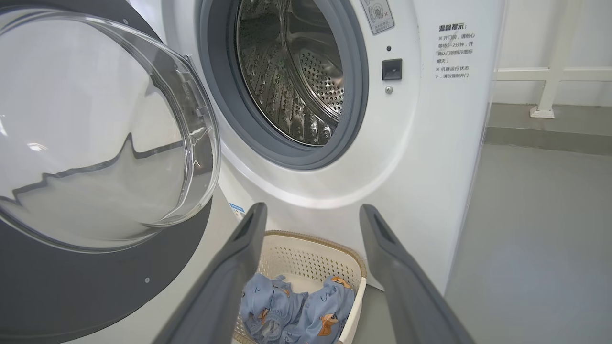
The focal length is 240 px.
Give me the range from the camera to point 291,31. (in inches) 22.2 in
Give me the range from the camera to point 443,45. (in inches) 7.9 in
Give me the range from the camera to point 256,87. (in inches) 20.2 in
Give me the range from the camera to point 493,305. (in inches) 16.9 in
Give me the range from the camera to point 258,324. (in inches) 16.7 in
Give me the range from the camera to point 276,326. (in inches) 16.4 in
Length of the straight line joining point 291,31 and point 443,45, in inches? 17.9 in
